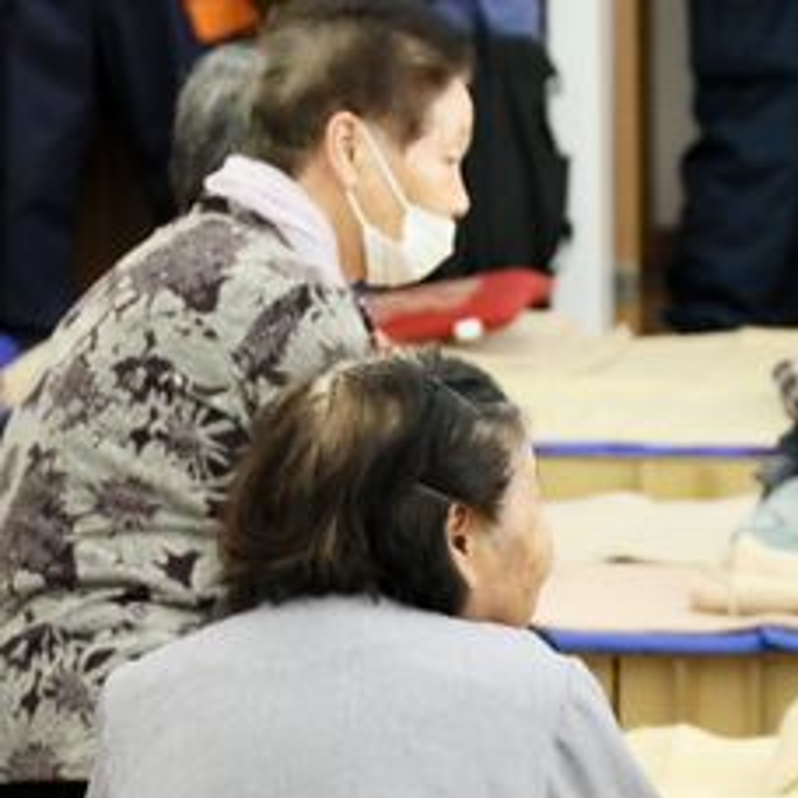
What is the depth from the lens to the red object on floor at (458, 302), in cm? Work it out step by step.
Opposite edges: (374, 324), (551, 290)
Actual size across the view ≈ 28.6 cm
Size in the image = √((551 - 374)² + (324 - 290)²) = 180 px
Focal length ≈ 5410 px
Depth = focal length × actual size / size in the image = 5410 × 28.6 / 180 = 859.6 cm
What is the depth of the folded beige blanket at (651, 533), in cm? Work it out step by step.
Opposite edges: (548, 515), (746, 520)
Actual size across the view ≈ 24.6 cm
Size in the image = √((746 - 548)² + (520 - 515)²) = 198 px
Depth = focal length × actual size / size in the image = 5410 × 24.6 / 198 = 672.2 cm
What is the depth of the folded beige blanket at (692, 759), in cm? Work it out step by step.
Opposite edges: (626, 738), (776, 746)
Actual size across the view ≈ 13.9 cm
Size in the image = √((776 - 626)² + (746 - 738)²) = 150 px
Depth = focal length × actual size / size in the image = 5410 × 13.9 / 150 = 501.3 cm
